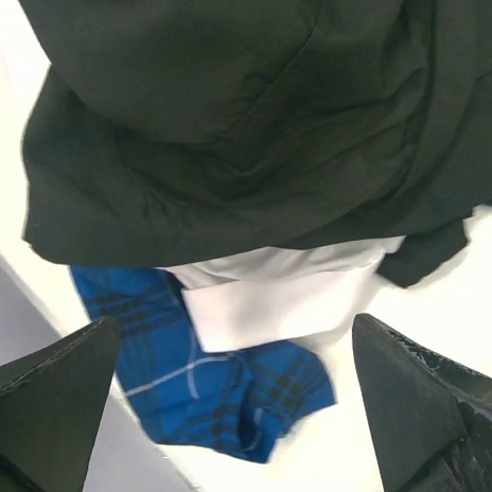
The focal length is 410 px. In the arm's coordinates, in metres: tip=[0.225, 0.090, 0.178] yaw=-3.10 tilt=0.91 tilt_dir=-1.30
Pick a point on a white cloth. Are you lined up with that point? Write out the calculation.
White cloth: at (263, 296)
Where the gripper would land if lowered vertically: (296, 304)
Error right in the image: about -0.020 m
Error up in the image: about 0.006 m
Image right, in the arm's axes = (cos(yaw), sin(yaw)) = (cos(-3.10), sin(-3.10)) = (-0.999, -0.042)
Image up, in the arm's axes = (-sin(yaw), cos(yaw)) = (0.042, -0.999)
Move = error right * image right + error up * image up = -0.020 * (-0.999, -0.042) + 0.006 * (0.042, -0.999) = (0.020, -0.005) m
Goal = tip + move = (0.225, 0.090) + (0.020, -0.005) = (0.245, 0.085) m
Distance to move = sqrt(0.020^2 + (-0.005)^2) = 0.021 m
Lined up (within 0.02 m)? 0.021 >= 0.02, so no
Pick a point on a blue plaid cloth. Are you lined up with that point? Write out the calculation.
Blue plaid cloth: at (232, 402)
Where the gripper would land if lowered vertically: (296, 304)
Error right in the image: about -0.037 m
Error up in the image: about -0.060 m
Image right, in the arm's axes = (cos(yaw), sin(yaw)) = (cos(-3.10), sin(-3.10)) = (-0.999, -0.042)
Image up, in the arm's axes = (-sin(yaw), cos(yaw)) = (0.042, -0.999)
Move = error right * image right + error up * image up = -0.037 * (-0.999, -0.042) + (-0.060) * (0.042, -0.999) = (0.034, 0.061) m
Goal = tip + move = (0.225, 0.090) + (0.034, 0.061) = (0.259, 0.151) m
Distance to move = sqrt(0.034^2 + 0.061^2) = 0.070 m
Lined up (within 0.02 m)? 0.070 >= 0.02, so no
